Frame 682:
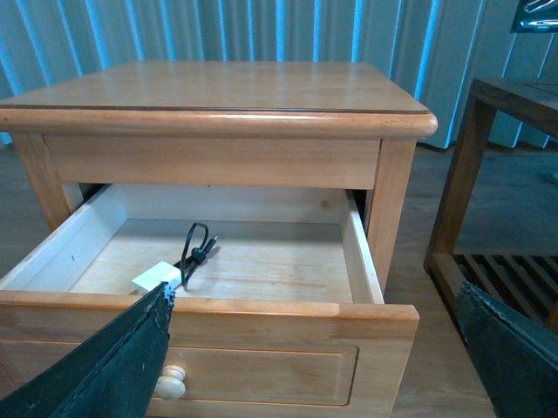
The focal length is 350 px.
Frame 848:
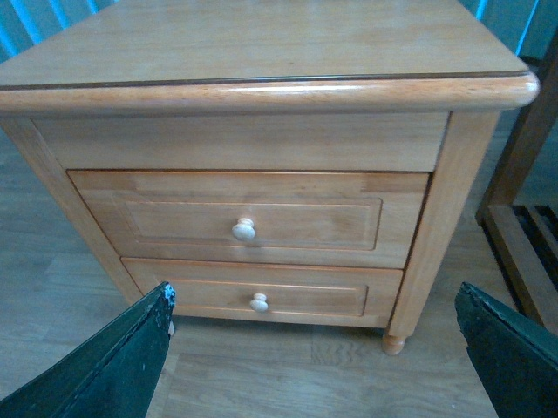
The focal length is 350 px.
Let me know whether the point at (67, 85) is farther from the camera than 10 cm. Yes.
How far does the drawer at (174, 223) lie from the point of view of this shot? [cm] 40.5 cm.
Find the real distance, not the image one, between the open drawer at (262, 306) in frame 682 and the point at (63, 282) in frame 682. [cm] 27.8 cm.
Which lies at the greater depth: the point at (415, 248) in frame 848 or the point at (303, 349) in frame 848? The point at (303, 349) in frame 848.
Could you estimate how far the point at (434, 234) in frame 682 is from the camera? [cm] 85.8 cm.
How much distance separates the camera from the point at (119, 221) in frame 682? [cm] 52.2 cm.
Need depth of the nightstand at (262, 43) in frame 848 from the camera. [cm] 33.0 cm.
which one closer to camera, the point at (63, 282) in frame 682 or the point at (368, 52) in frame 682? The point at (63, 282) in frame 682.
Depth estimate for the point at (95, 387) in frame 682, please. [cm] 6.2 cm.
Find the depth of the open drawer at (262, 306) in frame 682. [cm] 24.9 cm.
